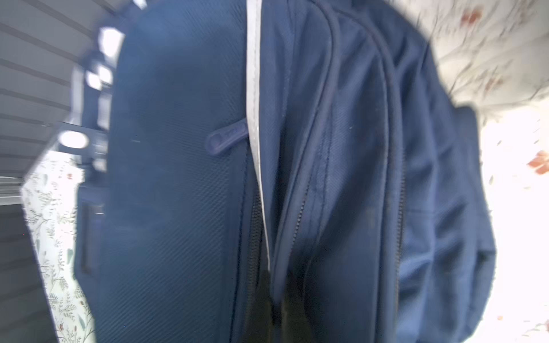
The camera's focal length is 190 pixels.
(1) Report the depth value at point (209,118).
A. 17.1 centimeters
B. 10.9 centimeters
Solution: B
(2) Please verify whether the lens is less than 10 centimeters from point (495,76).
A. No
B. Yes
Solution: A
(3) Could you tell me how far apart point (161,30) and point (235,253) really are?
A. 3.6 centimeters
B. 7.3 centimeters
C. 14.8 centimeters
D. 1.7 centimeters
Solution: C
